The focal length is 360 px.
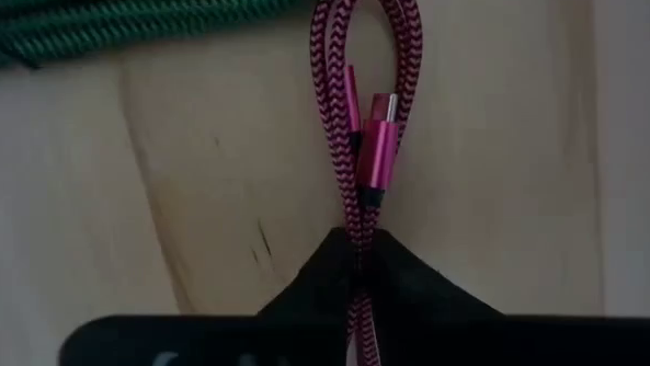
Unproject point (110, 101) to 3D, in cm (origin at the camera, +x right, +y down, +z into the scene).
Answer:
(-6.0, -2.3, 10.0)

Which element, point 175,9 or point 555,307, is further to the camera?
point 555,307

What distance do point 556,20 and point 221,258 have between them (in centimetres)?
12.5

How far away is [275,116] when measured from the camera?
103 millimetres

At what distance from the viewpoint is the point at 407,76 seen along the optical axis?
0.323ft

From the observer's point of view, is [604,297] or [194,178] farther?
[604,297]

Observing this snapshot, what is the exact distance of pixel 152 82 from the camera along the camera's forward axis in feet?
0.327

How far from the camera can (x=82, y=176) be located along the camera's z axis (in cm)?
10.3

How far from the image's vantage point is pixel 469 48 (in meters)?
0.105

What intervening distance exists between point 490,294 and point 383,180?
0.063 metres

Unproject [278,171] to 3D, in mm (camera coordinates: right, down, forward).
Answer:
(-14, -3, 107)

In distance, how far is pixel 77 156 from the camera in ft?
0.333

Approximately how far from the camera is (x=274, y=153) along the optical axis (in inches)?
4.16

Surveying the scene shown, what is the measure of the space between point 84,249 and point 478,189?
0.405 ft

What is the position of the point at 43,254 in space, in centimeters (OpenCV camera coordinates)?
(-8.4, 2.1, 10.6)

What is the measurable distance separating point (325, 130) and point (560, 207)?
8.4 centimetres

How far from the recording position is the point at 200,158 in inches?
4.12

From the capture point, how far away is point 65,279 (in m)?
0.108

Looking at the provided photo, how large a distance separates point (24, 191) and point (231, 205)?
0.059 meters

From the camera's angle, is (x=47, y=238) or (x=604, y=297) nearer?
(x=47, y=238)

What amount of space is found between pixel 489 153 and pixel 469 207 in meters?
0.018
